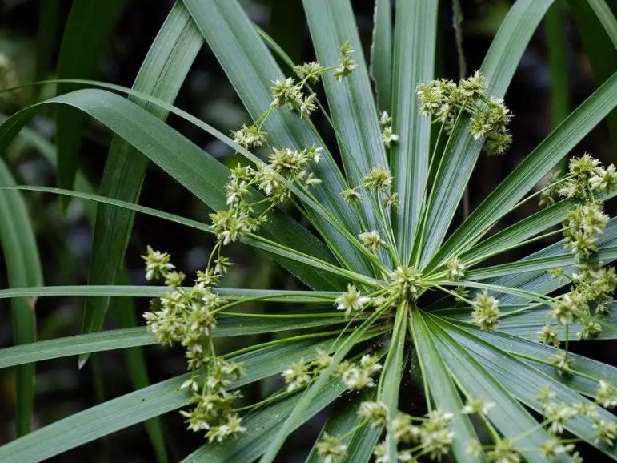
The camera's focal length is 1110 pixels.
Length of the flower cluster at (x=583, y=251) in centimetres? Reply in plain English. -> The true length of the flower cluster at (x=583, y=251), not its pixel size, is 6 cm.
How far is the flower cluster at (x=583, y=251) to the green leaf at (x=206, y=227) in centimetres? Reply in plain English. -> The Euclidean distance from the flower cluster at (x=583, y=251) to the green leaf at (x=206, y=227) measures 10 cm.
Depth of the radiating leaf at (x=570, y=134) from the viewer in centimetres? Reply in plain English. -> Relative to the camera, the radiating leaf at (x=570, y=134) sits at a depth of 30 cm.
